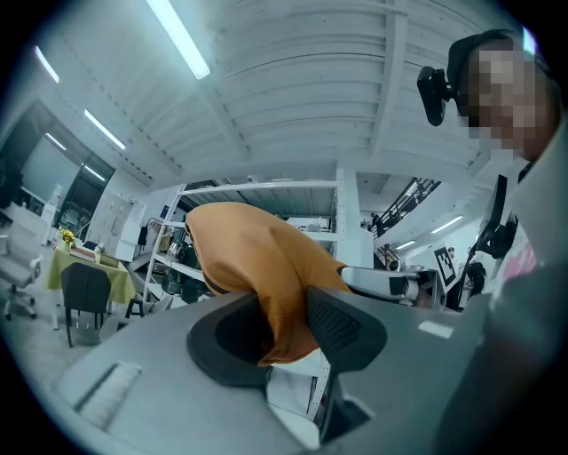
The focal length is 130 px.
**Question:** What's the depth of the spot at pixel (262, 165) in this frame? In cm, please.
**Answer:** 200.2cm

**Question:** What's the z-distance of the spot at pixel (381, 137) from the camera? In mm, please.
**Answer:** 1223mm

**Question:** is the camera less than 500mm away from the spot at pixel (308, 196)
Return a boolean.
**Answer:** False

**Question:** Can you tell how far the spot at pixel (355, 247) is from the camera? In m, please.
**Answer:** 1.210m

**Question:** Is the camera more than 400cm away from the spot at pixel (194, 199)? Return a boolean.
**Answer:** False

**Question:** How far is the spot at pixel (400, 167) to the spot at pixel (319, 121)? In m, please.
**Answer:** 1.309m

